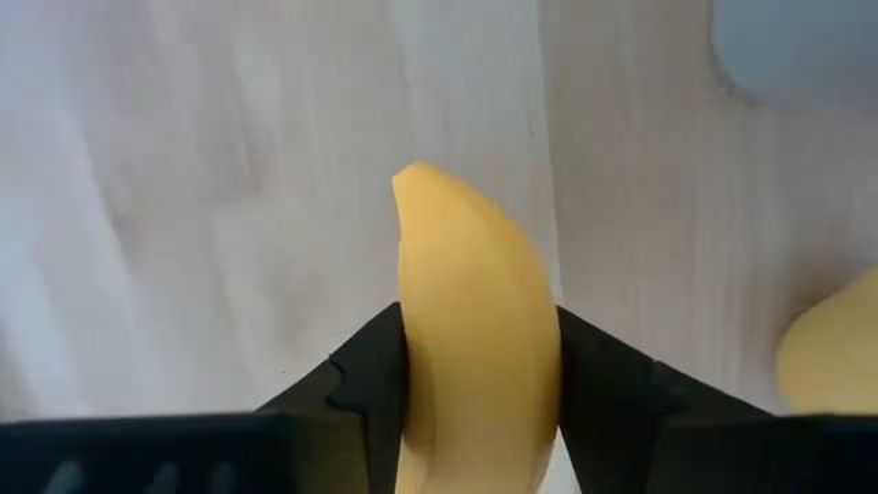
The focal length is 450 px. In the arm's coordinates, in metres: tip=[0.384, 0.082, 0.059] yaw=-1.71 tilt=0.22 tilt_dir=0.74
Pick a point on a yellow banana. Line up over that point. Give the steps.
Yellow banana: pixel (473, 316)
Where the gripper would land: (483, 329)
Gap right in the image: about -0.001 m
Gap up in the image: about 0.012 m
Image right, in the arm's axes = (cos(yaw), sin(yaw)) = (cos(-1.71), sin(-1.71)) = (-0.139, -0.990)
Image up, in the arm's axes = (-sin(yaw), cos(yaw)) = (0.990, -0.139)
Move = gap right * image right + gap up * image up = -0.001 * (-0.139, -0.990) + 0.012 * (0.990, -0.139) = (0.012, -0.001) m
New position = tip + move = (0.384, 0.082) + (0.012, -0.001) = (0.396, 0.081) m
Length of the move = sqrt(0.012^2 + (-0.001)^2) = 0.012 m
Already lined up (within 0.02 m)? 0.012 < 0.02, so yes
